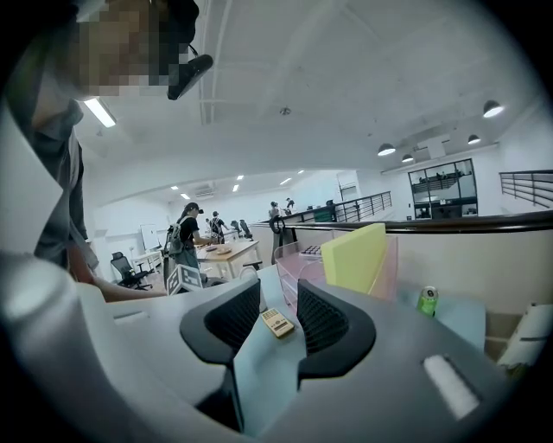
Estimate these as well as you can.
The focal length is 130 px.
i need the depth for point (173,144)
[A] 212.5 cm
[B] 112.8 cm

[A]

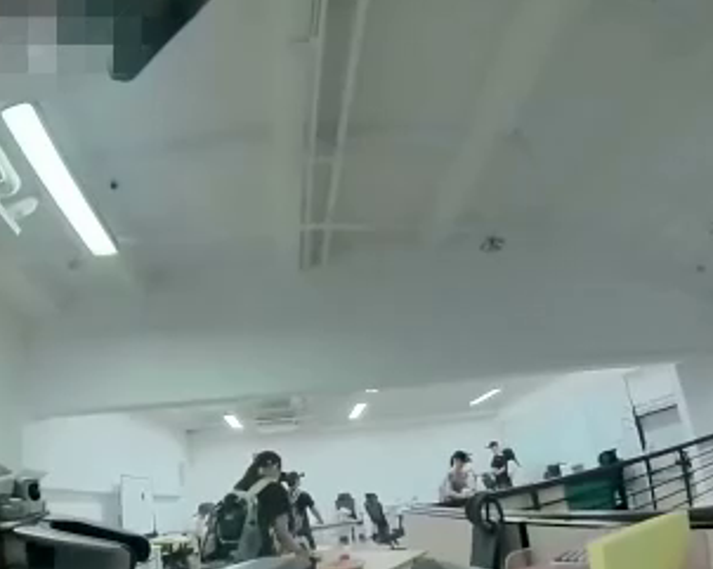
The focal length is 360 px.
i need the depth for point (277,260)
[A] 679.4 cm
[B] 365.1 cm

[B]

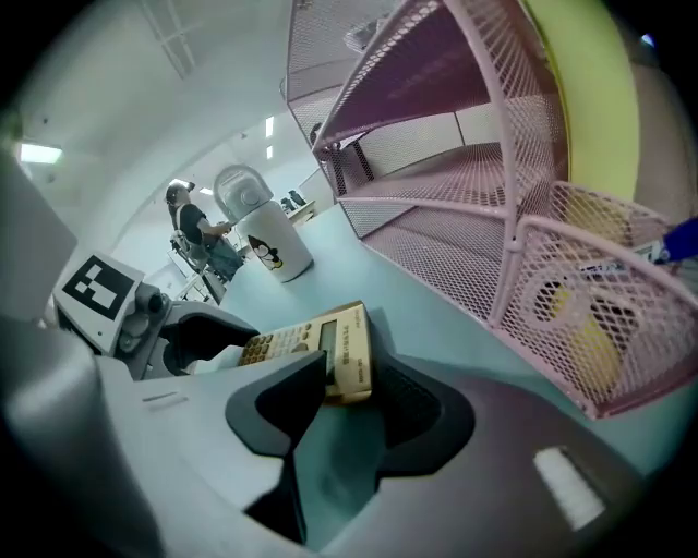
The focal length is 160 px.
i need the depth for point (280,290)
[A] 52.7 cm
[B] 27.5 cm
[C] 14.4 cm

[B]

